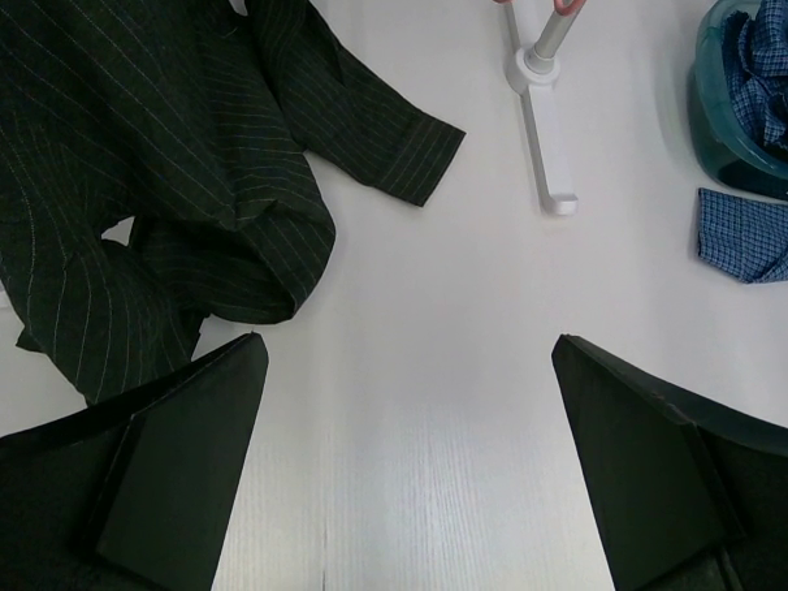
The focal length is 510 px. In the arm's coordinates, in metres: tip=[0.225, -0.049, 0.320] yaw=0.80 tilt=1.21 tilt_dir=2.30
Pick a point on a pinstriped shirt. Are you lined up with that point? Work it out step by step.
Pinstriped shirt: pixel (163, 108)
Going straight down, the gripper lands at: (352, 421)
Gap right in the image: about -0.120 m
Gap up in the image: about 0.142 m
Image right, in the arm's axes = (cos(yaw), sin(yaw)) = (cos(0.80), sin(0.80)) = (0.697, 0.717)
Image up, in the arm's axes = (-sin(yaw), cos(yaw)) = (-0.717, 0.697)
Move = gap right * image right + gap up * image up = -0.120 * (0.697, 0.717) + 0.142 * (-0.717, 0.697) = (-0.185, 0.013) m
New position = tip + move = (0.225, -0.049) + (-0.185, 0.013) = (0.040, -0.036) m
Length of the move = sqrt((-0.185)^2 + 0.013^2) = 0.185 m
Lined up (within 0.02 m)? 0.185 >= 0.02, so no
